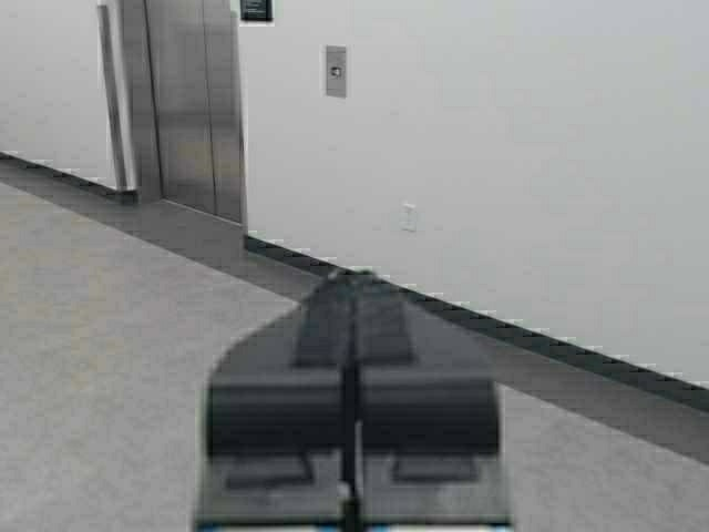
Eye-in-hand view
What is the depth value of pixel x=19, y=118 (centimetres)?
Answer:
520.8 cm
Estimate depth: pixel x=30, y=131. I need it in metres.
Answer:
5.137 m
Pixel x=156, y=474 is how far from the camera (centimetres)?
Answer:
196.9 cm
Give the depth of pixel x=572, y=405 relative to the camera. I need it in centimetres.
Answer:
238.2 cm
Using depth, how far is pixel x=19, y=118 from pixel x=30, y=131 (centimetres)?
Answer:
17.4 cm
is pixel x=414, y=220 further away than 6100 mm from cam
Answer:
no
